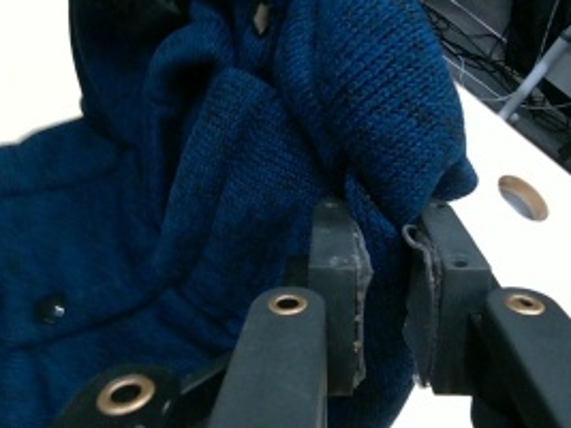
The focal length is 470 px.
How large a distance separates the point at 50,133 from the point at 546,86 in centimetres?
194.9

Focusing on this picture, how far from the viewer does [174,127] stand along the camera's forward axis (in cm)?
17.2

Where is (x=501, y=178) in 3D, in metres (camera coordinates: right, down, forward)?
(0.187, -0.031, 0.383)

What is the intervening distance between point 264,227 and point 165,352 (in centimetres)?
8.6

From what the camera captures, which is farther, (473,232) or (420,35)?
(473,232)

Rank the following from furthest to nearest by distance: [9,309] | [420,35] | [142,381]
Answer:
[9,309], [420,35], [142,381]

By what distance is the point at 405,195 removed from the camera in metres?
0.091

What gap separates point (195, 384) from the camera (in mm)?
66

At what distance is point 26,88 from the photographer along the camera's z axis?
287 mm

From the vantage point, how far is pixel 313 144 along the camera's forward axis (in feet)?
0.368

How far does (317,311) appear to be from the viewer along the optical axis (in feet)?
0.230

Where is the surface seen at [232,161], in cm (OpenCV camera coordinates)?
(-1.5, -1.6, 14.0)

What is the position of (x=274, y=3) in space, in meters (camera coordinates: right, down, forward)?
(-0.003, -0.061, 0.135)

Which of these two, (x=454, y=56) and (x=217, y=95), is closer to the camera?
(x=217, y=95)

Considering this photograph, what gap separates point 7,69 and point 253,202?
0.773 feet

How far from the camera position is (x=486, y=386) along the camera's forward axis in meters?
0.071

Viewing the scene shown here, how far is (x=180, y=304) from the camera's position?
190 millimetres

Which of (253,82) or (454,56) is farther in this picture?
(454,56)

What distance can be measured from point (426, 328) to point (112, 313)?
0.495ft

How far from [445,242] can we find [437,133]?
22 millimetres

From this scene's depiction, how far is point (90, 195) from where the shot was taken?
0.226 m

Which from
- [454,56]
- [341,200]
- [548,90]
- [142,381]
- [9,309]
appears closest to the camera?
[142,381]
